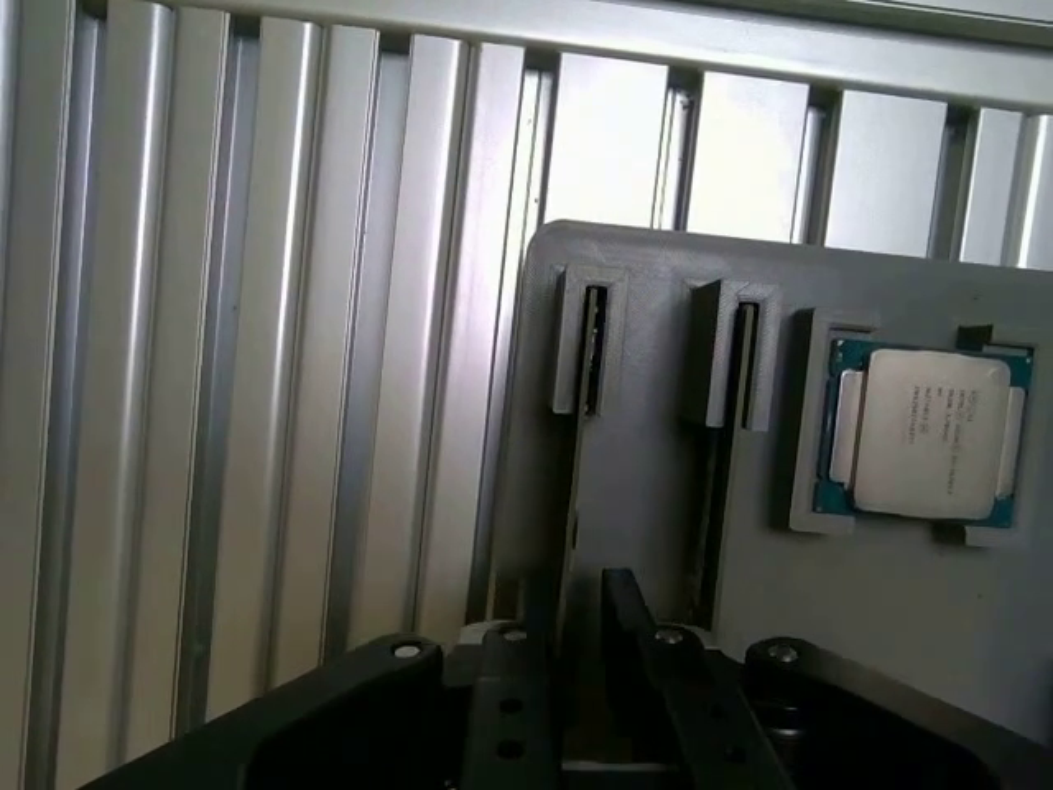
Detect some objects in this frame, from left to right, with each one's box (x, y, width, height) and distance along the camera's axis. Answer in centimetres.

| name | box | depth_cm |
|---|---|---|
| gray plastic tray | [492, 222, 561, 520] | 17.6 |
| silver computer processor | [849, 349, 161, 171] | 16.4 |

